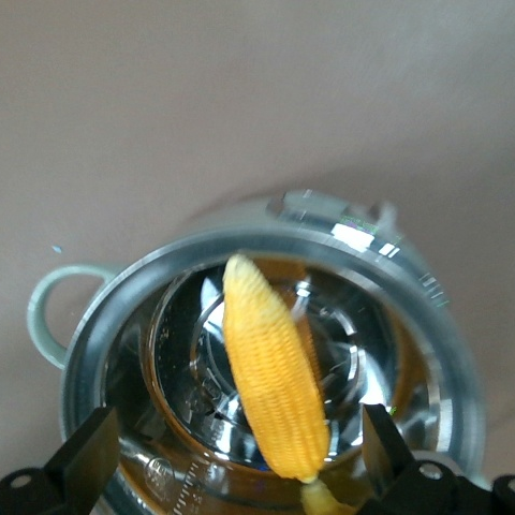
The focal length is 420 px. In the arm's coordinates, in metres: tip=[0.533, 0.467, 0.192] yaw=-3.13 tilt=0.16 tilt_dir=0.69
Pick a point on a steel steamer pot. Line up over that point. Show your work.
Steel steamer pot: at (144, 354)
Where the gripper would land: (263, 342)
Error right in the picture ≈ -0.090 m
Error up in the picture ≈ -0.033 m
Picture right, in the arm's axes = (cos(yaw), sin(yaw)) = (cos(-3.13), sin(-3.13)) = (-1.000, -0.012)
Picture up, in the arm's axes = (-sin(yaw), cos(yaw)) = (0.012, -1.000)
Move = error right × picture right + error up × picture up = -0.090 × (-1.000, -0.012) + (-0.033) × (0.012, -1.000) = (0.090, 0.034) m
New position = tip + move = (0.533, 0.467) + (0.090, 0.034) = (0.623, 0.501) m
Length of the move = √(0.090² + 0.034²) = 0.096 m
Lined up already (within 0.02 m)? 0.096 ≥ 0.02, so no
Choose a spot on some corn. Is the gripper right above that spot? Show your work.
Corn: at (275, 381)
Where the gripper would land: (263, 342)
Error right in the picture ≈ 0.006 m
Error up in the picture ≈ -0.025 m
Picture right, in the arm's axes = (cos(yaw), sin(yaw)) = (cos(-3.13), sin(-3.13)) = (-1.000, -0.012)
Picture up, in the arm's axes = (-sin(yaw), cos(yaw)) = (0.012, -1.000)
Move = error right × picture right + error up × picture up = 0.006 × (-1.000, -0.012) + (-0.025) × (0.012, -1.000) = (-0.006, 0.025) m
New position = tip + move = (0.533, 0.467) + (-0.006, 0.025) = (0.527, 0.492) m
Length of the move = √((-0.006)² + 0.025²) = 0.026 m
Lined up (within 0.02 m)? 0.026 ≥ 0.02, so no
